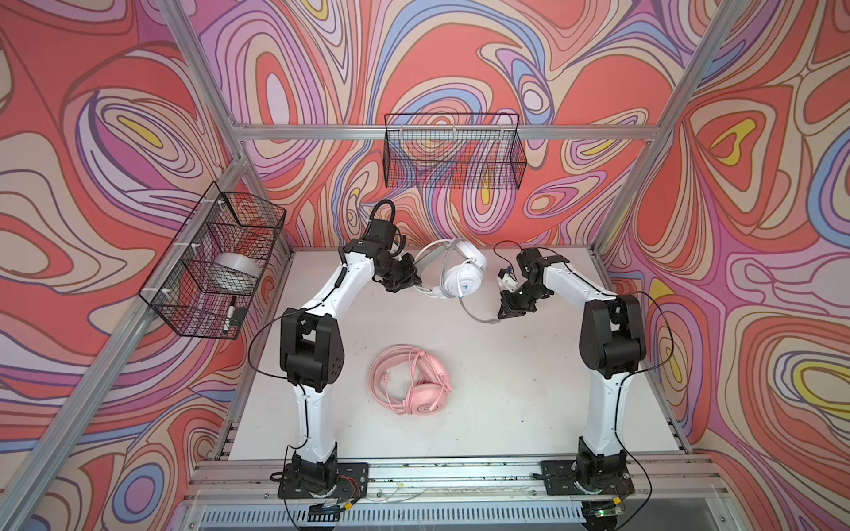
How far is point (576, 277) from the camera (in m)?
0.681
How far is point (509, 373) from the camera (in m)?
0.920
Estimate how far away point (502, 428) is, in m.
0.827
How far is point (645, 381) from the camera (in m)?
0.908
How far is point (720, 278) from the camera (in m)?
0.752
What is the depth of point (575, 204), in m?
1.157
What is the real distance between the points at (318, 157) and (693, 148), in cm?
103.7
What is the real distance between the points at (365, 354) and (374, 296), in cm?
21.4
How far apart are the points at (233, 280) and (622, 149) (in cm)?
114.6
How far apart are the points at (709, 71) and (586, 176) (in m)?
0.365
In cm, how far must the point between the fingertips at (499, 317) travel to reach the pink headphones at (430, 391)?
32.7
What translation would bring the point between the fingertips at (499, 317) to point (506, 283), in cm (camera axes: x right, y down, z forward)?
1.3, -10.3, -3.5
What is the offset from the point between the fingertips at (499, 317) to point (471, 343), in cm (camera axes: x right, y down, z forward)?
-8.5, 7.9, -0.4
